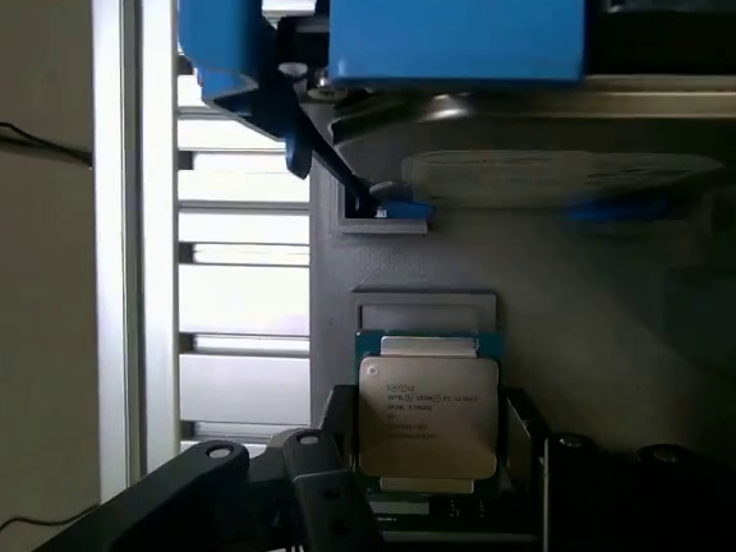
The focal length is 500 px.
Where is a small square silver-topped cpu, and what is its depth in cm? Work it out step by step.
Position in the image: (429, 410)
Edge pixels: (359, 418), (497, 418)
Size in pixels = 497 - 359 = 138 px
Real size ~ 3.8 cm
Distance from the camera = focal length * real size / size in pixels = 500 * 3.8 / 138 = 13.8 cm
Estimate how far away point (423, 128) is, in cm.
6.5
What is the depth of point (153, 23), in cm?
20.7
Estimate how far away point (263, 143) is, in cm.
20.9
